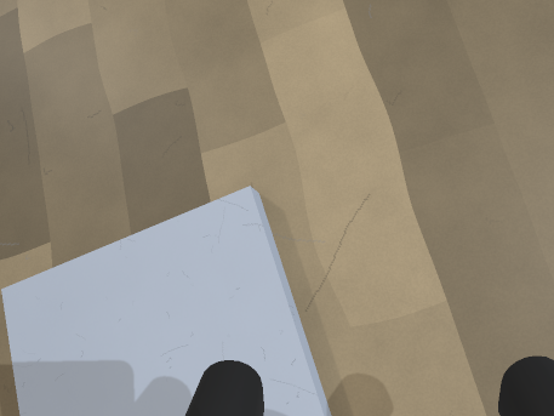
From the camera's viewpoint, the closer of the spot at (260, 10) and the spot at (257, 255) is the spot at (257, 255).
The spot at (370, 320) lies at roughly 149 mm from the camera.
The distance from the camera to the tile seen at (147, 358) comes out to 162 mm.
The z-distance from the camera to the spot at (177, 166) is 190 mm.
Of the spot at (28, 85) and the spot at (172, 188), nearest the camera position is the spot at (172, 188).
